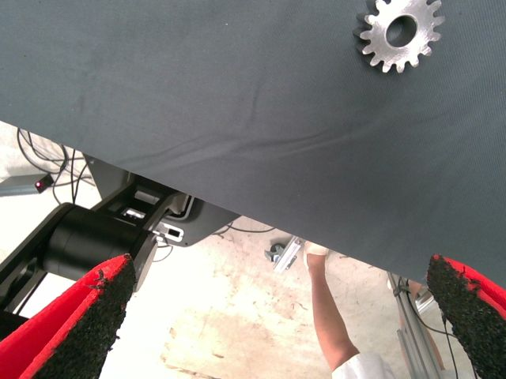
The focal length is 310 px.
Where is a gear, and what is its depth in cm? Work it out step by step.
Position in the image: (396, 53)
Opposite edges: (359, 36), (440, 36)
Size in the image = 440 - 359 = 81 px
Actual size ≈ 4.3 cm
Distance from the camera = focal length · actual size / size in the image = 310 · 4.3 / 81 = 16.5 cm
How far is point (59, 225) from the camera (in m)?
0.48
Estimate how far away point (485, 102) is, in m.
0.20
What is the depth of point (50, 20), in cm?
19.2
